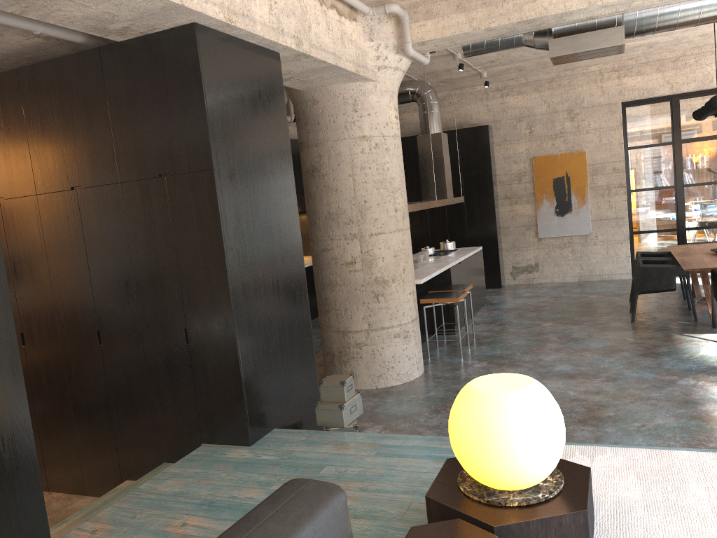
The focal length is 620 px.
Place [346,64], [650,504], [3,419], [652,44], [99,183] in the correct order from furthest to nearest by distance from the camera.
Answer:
[652,44] → [346,64] → [99,183] → [650,504] → [3,419]

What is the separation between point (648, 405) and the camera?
5.04 metres

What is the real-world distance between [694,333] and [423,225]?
5802mm

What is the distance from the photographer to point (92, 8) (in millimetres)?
3193

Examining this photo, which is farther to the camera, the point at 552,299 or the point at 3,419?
the point at 552,299

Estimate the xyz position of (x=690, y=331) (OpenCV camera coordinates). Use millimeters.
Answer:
(3826, 722, 7150)

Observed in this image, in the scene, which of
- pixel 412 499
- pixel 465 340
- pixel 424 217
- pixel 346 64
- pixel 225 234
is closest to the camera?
pixel 412 499

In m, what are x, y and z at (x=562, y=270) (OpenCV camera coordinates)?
(3.79, 0.03, 11.54)

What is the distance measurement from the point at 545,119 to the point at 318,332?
5.75 meters

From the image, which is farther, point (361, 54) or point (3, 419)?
point (361, 54)

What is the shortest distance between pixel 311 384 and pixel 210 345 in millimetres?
1060

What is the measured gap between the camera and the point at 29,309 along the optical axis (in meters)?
4.43

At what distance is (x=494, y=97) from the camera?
11.6 meters

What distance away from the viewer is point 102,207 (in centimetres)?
405

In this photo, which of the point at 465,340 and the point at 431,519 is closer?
the point at 431,519

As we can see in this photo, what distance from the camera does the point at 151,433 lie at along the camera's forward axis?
13.7ft

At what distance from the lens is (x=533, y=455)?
2304 millimetres

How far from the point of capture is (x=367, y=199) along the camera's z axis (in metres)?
6.09

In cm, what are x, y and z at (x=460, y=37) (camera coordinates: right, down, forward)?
(96, -219, 587)

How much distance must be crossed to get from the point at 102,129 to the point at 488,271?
28.8 feet

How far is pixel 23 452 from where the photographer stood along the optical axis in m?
2.37

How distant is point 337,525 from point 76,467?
3569 mm

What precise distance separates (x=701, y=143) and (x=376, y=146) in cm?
733
